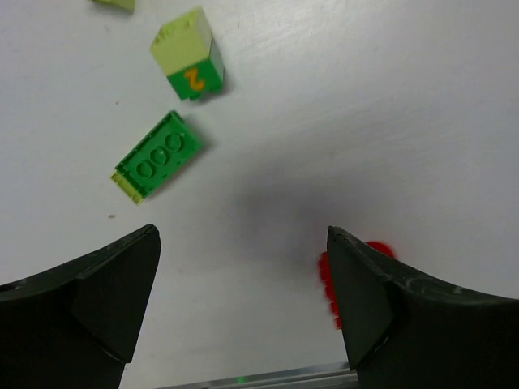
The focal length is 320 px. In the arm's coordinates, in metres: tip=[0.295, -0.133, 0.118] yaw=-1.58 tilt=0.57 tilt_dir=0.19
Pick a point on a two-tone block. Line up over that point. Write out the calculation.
Two-tone block: at (188, 57)
Spot straight below the gripper: (266, 173)
Gap right in the image ≈ -0.045 m
Gap up in the image ≈ 0.084 m
Image right, in the arm's axes = (cos(yaw), sin(yaw)) = (cos(-1.58), sin(-1.58)) = (-0.009, -1.000)
Image up, in the arm's axes = (-sin(yaw), cos(yaw)) = (1.000, -0.009)
Move = gap right × image right + gap up × image up = -0.045 × (-0.009, -1.000) + 0.084 × (1.000, -0.009) = (0.084, 0.044) m
New position = tip + move = (0.295, -0.133) + (0.084, 0.044) = (0.379, -0.089) m
Length of the move = √(0.084² + 0.044²) = 0.095 m
Lined up before moving (within 0.02 m)? 0.095 ≥ 0.02, so no
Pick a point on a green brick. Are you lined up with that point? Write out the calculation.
Green brick: at (155, 156)
Spot straight below the gripper: (266, 173)
Gap right in the image ≈ -0.079 m
Gap up in the image ≈ 0.017 m
Image right, in the arm's axes = (cos(yaw), sin(yaw)) = (cos(-1.58), sin(-1.58)) = (-0.009, -1.000)
Image up, in the arm's axes = (-sin(yaw), cos(yaw)) = (1.000, -0.009)
Move = gap right × image right + gap up × image up = -0.079 × (-0.009, -1.000) + 0.017 × (1.000, -0.009) = (0.018, 0.079) m
New position = tip + move = (0.295, -0.133) + (0.018, 0.079) = (0.313, -0.054) m
Length of the move = √(0.018² + 0.079²) = 0.081 m
Lined up (within 0.02 m)? 0.081 ≥ 0.02, so no
